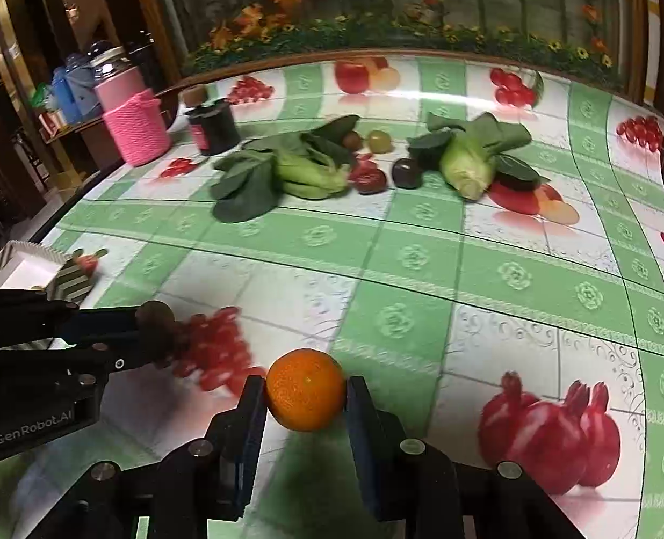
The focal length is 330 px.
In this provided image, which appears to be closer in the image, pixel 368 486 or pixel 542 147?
pixel 368 486

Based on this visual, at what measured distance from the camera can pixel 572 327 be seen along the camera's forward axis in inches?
6.15

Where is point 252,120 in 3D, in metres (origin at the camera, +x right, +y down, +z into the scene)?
(-0.112, -0.224, 0.446)

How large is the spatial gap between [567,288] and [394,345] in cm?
12.6

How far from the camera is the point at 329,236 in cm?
23.1

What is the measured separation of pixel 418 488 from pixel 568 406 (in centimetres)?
12.4

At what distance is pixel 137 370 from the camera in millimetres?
168

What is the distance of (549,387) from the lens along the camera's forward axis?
0.135m

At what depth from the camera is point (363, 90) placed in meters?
0.395

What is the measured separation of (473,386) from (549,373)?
0.047m

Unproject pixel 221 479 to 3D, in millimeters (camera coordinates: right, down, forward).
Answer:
(-25, 48, 61)

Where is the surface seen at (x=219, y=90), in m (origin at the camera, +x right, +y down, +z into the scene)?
(-0.180, -0.306, 0.476)

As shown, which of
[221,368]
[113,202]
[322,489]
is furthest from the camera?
[113,202]

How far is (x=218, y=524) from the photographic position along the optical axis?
10.7 cm

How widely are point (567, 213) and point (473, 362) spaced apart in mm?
179

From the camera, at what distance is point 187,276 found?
22.1cm

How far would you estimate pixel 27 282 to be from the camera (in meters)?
0.255

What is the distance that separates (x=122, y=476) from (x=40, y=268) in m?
0.356

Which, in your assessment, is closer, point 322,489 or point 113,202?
point 322,489

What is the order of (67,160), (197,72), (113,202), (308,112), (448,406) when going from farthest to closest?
(67,160) → (197,72) → (308,112) → (113,202) → (448,406)

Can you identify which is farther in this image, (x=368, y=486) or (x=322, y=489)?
(x=322, y=489)

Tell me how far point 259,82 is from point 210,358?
0.438 metres

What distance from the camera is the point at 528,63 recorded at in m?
0.794
